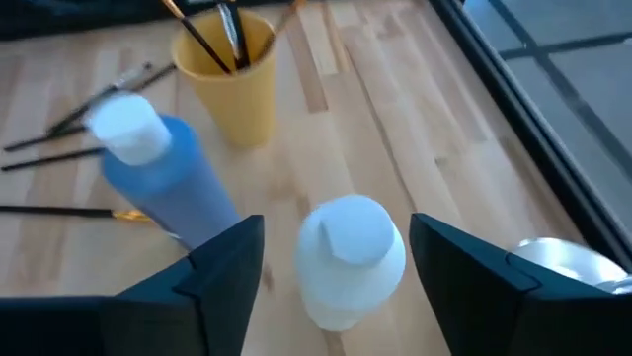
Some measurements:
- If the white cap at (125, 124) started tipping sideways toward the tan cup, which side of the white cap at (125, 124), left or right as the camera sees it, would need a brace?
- right
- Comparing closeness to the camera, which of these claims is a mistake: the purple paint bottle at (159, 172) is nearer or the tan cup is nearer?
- the tan cup is nearer
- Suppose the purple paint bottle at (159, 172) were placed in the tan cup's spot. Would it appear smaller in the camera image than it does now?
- yes
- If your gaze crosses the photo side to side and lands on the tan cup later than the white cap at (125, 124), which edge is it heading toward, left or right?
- right
